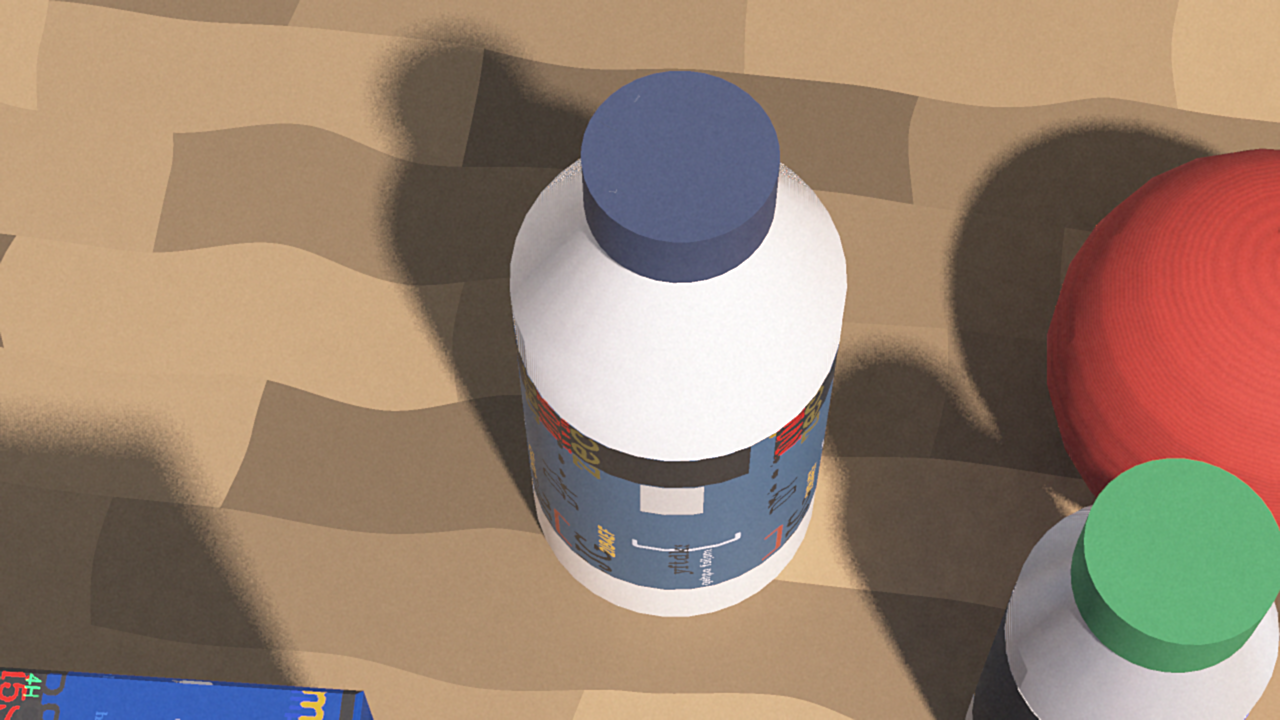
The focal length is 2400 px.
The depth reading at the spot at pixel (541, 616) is 0.464 m.
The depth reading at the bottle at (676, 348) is 0.376 m.
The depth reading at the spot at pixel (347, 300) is 0.494 m.
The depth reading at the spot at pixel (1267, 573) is 0.359 m.
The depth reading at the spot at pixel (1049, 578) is 0.381 m.
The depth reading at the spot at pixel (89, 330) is 0.492 m.
